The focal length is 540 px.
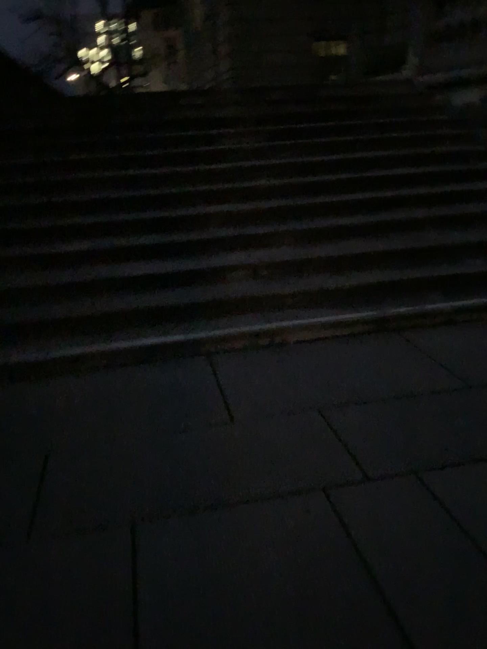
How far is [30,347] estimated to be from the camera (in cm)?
334

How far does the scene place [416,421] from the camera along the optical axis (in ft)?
8.39

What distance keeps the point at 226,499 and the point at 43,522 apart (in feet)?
2.21

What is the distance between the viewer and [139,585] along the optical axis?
168cm

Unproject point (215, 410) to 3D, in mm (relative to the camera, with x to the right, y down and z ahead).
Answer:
(-135, 472, 2709)

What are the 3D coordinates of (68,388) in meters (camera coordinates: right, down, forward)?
(-0.98, 0.40, 3.02)

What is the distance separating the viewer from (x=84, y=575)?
1.72 meters

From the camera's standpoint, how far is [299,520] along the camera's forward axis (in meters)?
1.94

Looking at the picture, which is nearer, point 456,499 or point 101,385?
point 456,499

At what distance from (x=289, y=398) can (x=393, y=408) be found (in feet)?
1.73

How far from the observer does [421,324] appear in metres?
3.74

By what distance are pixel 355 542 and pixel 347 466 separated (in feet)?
1.42

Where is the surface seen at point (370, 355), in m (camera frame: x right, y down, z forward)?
(0.80, 0.23, 3.34)

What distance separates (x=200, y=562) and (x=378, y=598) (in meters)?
0.57

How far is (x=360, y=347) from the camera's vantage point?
347 cm

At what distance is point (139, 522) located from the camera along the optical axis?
195cm

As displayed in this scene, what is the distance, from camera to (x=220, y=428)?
255cm

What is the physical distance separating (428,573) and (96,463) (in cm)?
136

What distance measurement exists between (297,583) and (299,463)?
0.63 meters
